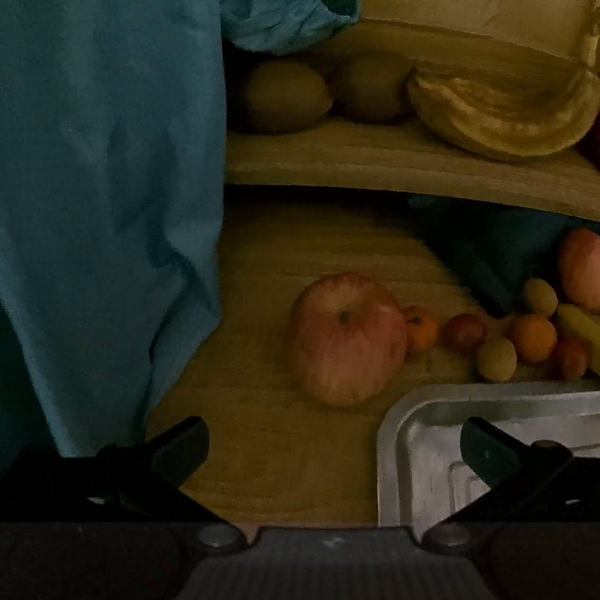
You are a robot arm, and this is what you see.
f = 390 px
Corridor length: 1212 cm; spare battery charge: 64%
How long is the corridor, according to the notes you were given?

The corridor is 1212 cm long.

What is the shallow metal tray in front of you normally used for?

Holding or baking food

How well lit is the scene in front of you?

The scene is dimly lit, so much of it looks dark.

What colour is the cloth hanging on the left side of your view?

Blue

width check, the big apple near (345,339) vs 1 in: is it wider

yes

